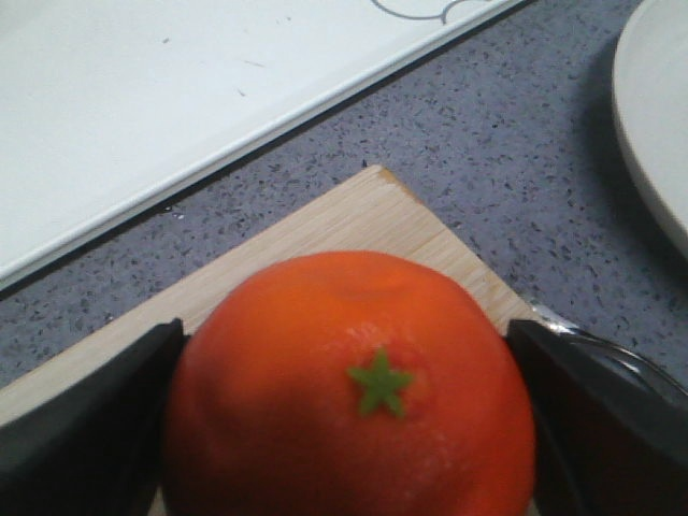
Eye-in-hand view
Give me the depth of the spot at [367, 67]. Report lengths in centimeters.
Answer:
22.3
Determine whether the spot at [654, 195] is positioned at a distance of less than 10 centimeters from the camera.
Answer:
No.
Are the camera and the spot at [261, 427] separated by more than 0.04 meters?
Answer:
Yes.
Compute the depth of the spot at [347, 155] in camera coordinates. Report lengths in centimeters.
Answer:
20.2
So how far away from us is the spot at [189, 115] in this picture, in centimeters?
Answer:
20.8
